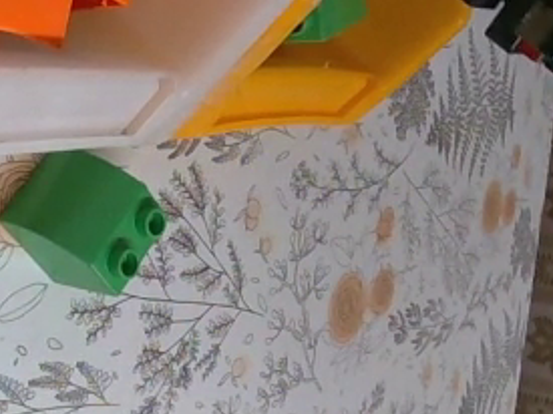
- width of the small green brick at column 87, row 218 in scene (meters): 0.041
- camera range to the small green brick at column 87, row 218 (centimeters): 22.9
